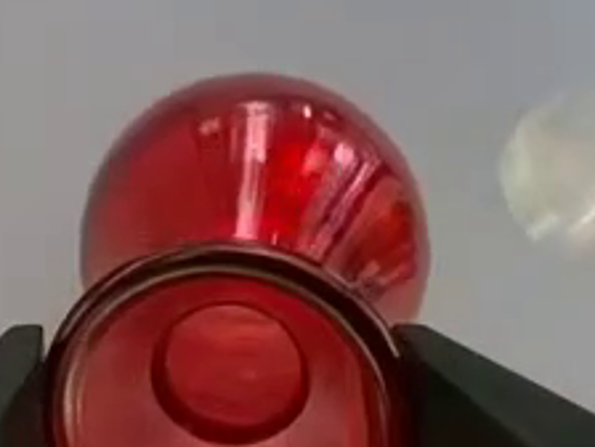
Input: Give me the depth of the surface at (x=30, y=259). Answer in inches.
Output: 10.1 in
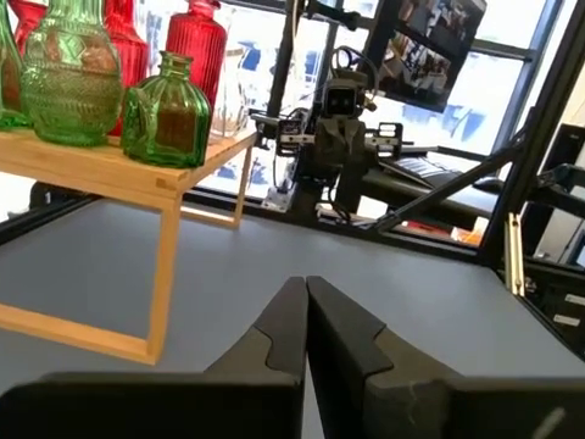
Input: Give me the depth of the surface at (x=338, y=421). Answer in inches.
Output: 2.9 in
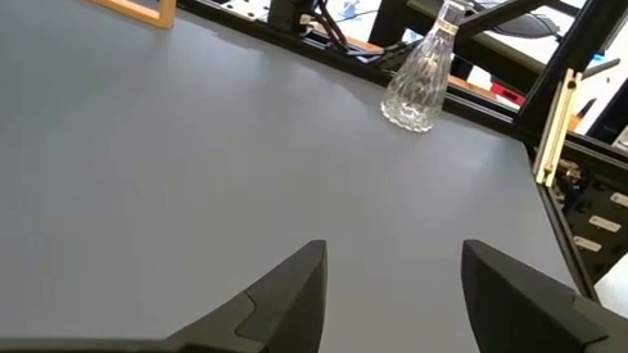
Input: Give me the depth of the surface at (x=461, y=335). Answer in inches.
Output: 9.9 in
